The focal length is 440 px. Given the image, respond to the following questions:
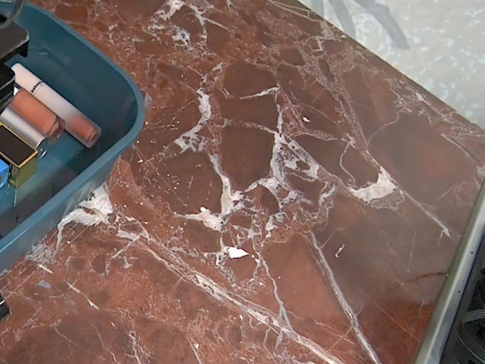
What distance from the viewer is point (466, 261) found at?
1.614 ft

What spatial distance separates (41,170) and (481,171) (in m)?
0.490

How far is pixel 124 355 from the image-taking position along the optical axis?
272 millimetres

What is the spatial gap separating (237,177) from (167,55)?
15.8cm

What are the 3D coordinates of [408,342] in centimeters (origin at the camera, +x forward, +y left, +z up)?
(39.9, -12.2, -12.1)

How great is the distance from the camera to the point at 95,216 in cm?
32.3

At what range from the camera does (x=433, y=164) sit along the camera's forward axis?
1.878 feet

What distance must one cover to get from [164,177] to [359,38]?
465 millimetres

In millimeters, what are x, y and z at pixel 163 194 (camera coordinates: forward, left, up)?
(369, 66, -9)

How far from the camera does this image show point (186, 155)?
0.410 m

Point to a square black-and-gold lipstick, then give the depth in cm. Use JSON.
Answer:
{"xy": [14, 154], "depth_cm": 29.1}

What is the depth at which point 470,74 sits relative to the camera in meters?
0.718

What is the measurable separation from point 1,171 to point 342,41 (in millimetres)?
497

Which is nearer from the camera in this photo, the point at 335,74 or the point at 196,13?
the point at 196,13

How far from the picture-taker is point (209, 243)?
1.184ft

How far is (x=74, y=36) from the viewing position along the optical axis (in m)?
0.341

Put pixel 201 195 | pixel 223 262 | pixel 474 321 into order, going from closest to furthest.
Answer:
pixel 223 262 → pixel 201 195 → pixel 474 321

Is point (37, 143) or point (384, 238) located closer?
point (37, 143)
